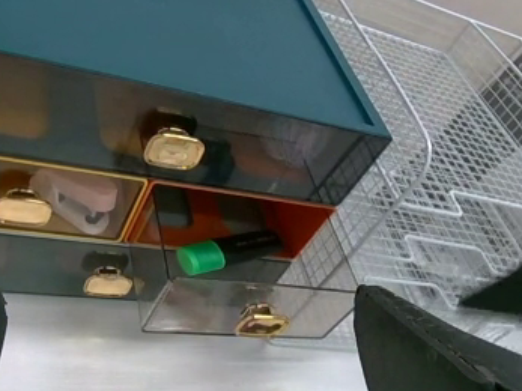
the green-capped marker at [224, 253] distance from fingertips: 0.328m.
